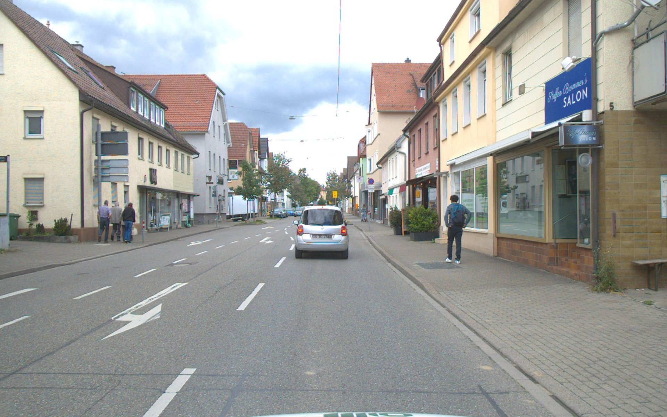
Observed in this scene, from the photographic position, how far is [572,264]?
1159 centimetres

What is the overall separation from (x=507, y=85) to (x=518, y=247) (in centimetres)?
427

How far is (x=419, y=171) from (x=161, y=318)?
22703 millimetres

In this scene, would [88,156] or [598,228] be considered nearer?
[598,228]

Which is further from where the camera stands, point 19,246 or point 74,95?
point 74,95

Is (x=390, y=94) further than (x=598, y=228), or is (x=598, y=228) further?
(x=390, y=94)

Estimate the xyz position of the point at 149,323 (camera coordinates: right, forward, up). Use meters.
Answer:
(-2.50, 7.39, -1.49)

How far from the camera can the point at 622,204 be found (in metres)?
9.67

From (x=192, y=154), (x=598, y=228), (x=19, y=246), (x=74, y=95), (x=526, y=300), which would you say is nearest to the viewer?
(x=526, y=300)

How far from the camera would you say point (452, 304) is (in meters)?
9.03

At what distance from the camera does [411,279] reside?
486 inches

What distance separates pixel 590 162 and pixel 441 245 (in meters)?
11.5

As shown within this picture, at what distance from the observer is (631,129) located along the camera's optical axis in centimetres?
969

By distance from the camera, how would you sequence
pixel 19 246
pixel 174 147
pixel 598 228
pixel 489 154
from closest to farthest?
pixel 598 228, pixel 489 154, pixel 19 246, pixel 174 147

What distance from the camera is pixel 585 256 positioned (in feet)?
34.8

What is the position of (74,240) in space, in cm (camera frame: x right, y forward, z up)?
(-1094, 2320, -142)

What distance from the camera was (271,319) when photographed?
7.64m

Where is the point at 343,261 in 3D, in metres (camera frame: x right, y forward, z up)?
(0.13, 16.44, -1.58)

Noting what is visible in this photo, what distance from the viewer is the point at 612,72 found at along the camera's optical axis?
9.72 m

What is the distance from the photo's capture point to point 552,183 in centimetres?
1214

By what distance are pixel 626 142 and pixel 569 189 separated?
256 centimetres

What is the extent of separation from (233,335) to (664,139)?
7.92m

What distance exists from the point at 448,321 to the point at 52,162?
21328 millimetres
